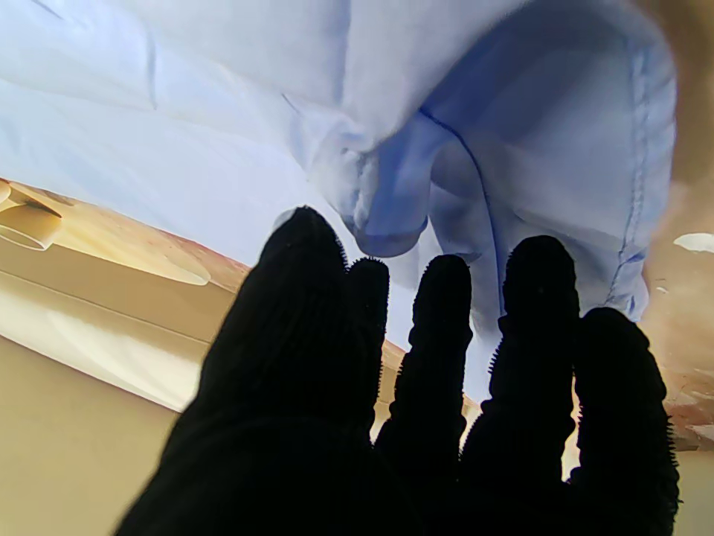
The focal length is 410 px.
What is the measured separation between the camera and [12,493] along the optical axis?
441mm

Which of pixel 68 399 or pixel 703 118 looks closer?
pixel 703 118

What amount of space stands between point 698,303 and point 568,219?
0.058 metres

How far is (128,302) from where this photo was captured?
54.7cm

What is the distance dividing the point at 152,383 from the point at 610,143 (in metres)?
0.514

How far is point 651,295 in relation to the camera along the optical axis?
0.138 m

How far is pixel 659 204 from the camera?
105 mm

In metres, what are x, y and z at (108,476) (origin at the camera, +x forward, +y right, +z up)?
(0.444, -0.266, -0.224)

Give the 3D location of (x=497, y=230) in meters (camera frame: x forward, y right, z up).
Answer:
(0.135, 0.048, 0.013)

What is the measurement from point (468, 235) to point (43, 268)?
0.656 m

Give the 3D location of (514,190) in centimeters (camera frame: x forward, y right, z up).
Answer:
(12.1, 4.8, 2.3)

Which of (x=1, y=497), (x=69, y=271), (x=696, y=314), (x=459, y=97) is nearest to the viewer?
(x=459, y=97)

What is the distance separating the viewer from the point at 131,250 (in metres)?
0.570

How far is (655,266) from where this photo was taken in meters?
0.127

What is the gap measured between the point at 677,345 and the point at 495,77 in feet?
0.440

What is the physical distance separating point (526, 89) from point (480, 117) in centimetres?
1.4

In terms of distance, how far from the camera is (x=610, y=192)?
108 mm

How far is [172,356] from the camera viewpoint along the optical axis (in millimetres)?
494

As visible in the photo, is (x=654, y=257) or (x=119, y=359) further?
(x=119, y=359)

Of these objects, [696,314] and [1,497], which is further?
[1,497]

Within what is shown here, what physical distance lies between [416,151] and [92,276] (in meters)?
0.599

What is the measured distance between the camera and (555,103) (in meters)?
0.096

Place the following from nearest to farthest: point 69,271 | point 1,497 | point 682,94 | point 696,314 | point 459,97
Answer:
point 682,94
point 459,97
point 696,314
point 1,497
point 69,271
